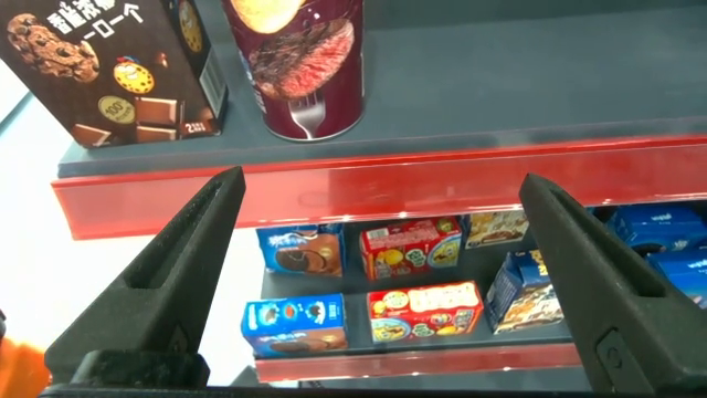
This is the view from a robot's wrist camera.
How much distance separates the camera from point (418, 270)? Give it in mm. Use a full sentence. From the viewpoint of this photo, point (418, 270) is 593 mm away.
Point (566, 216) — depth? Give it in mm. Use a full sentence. The distance between the camera and point (566, 216) comes out to 101 mm.
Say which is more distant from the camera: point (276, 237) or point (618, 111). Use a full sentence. Of point (276, 237) and point (618, 111), the one farther from the camera is point (276, 237).
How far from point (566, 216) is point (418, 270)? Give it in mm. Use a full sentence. The distance separating point (418, 270) and point (566, 216) is roughly 505 mm.
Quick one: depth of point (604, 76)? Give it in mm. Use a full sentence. The range from the camera to point (604, 76) is 237 mm.
